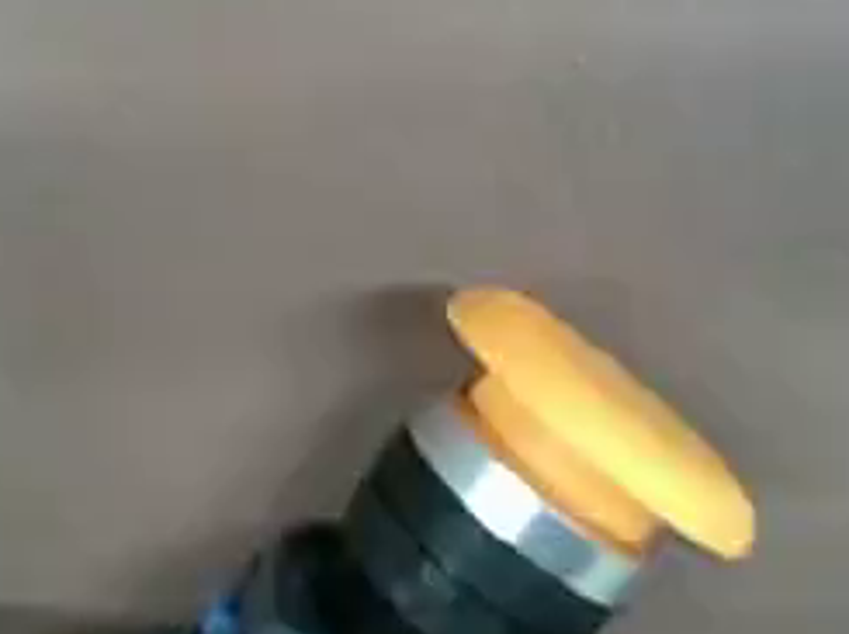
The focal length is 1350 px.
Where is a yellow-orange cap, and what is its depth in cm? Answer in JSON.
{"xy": [559, 407], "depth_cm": 12.0}
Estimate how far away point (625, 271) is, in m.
0.142
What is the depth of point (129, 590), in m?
0.147
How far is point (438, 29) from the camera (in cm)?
13.9
